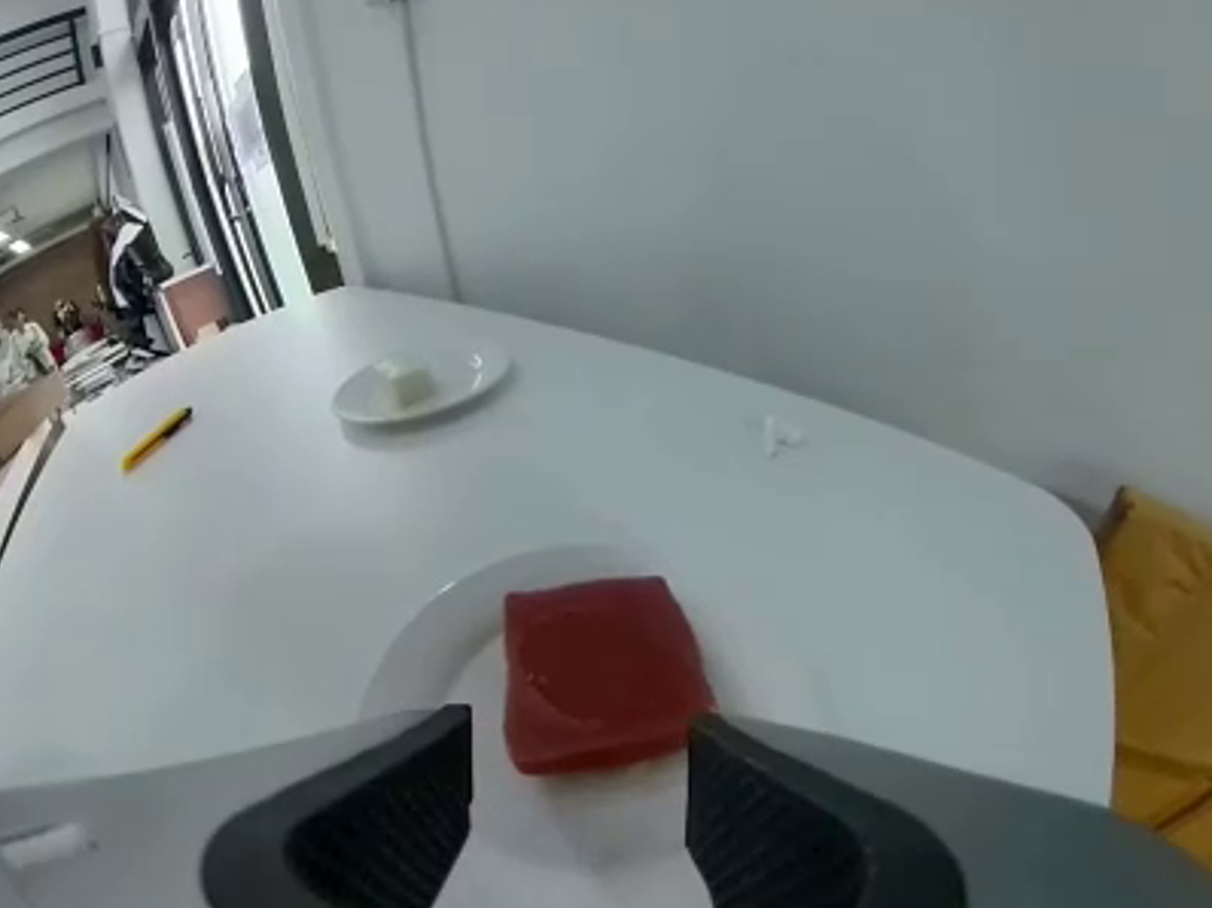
1. Give your best guess for how wide the meat at x=598, y=671 is. Answer in centimeters.
6.0 centimetres.
2. Can you measure the meat at x=598, y=671 to the plate at x=421, y=644? Answer in centimeters.
7.8 centimetres.
3. farther from camera: the plate at x=421, y=644 or the meat at x=598, y=671?
The plate.
